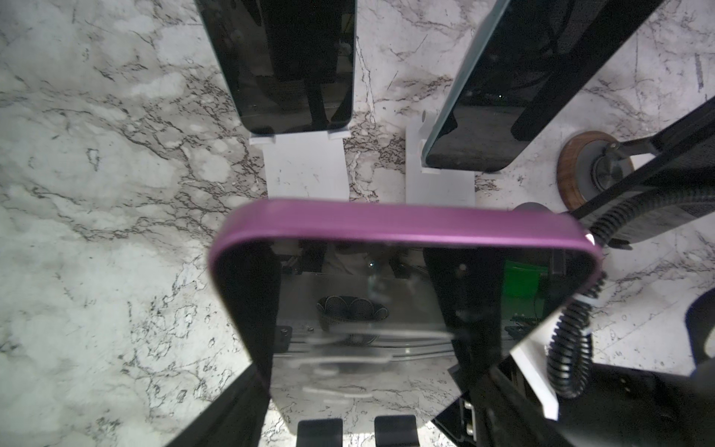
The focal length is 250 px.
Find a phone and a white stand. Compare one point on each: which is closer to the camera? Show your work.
Phone: pixel (284, 44), depth ≈ 12.3 cm
White stand: pixel (304, 159), depth ≈ 20.3 cm
Comparison: 12.3 < 20.3
Closer: phone
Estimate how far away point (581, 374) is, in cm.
12.4
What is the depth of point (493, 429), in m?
0.08
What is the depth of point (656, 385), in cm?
11.9
